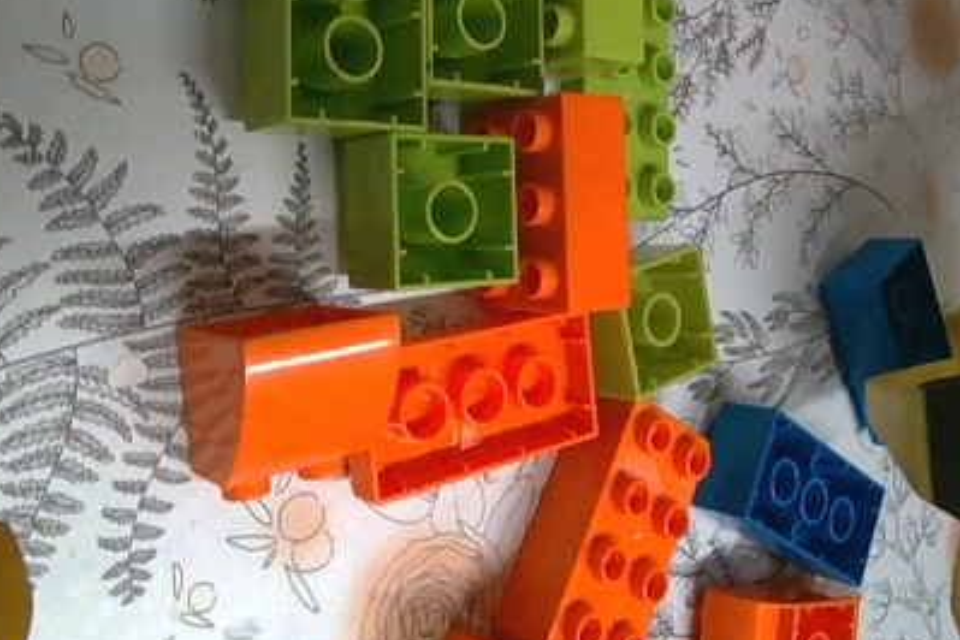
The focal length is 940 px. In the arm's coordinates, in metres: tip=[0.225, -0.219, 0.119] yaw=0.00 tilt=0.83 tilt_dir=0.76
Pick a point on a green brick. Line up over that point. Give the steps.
Green brick: at (333, 42)
Spot straight below the gripper: (141, 436)
Gap right in the image ~ 0.032 m
Gap up in the image ~ 0.077 m
Image right, in the arm's axes = (cos(yaw), sin(yaw)) = (cos(0.00), sin(0.00)) = (1.000, 0.000)
Image up, in the arm's axes = (-sin(yaw), cos(yaw)) = (0.000, 1.000)
Move = gap right * image right + gap up * image up = 0.032 * (1.000, 0.000) + 0.077 * (0.000, 1.000) = (0.032, 0.077) m
New position = tip + move = (0.225, -0.219) + (0.032, 0.077) = (0.257, -0.142) m
Distance to move = sqrt(0.032**2 + 0.077**2) = 0.083 m
Lined up to begin with (within 0.02 m)? 0.083 >= 0.02, so no
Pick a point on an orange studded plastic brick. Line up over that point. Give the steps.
Orange studded plastic brick: at (494, 393)
Spot straight below the gripper: (141, 436)
Gap right in the image ~ 0.077 m
Gap up in the image ~ 0.003 m
Image right, in the arm's axes = (cos(yaw), sin(yaw)) = (cos(0.00), sin(0.00)) = (1.000, 0.000)
Image up, in the arm's axes = (-sin(yaw), cos(yaw)) = (0.000, 1.000)
Move = gap right * image right + gap up * image up = 0.077 * (1.000, 0.000) + 0.003 * (0.000, 1.000) = (0.077, 0.003) m
New position = tip + move = (0.225, -0.219) + (0.077, 0.003) = (0.302, -0.216) m
Distance to move = sqrt(0.077**2 + 0.003**2) = 0.077 m
Lined up to begin with (within 0.02 m)? 0.077 >= 0.02, so no
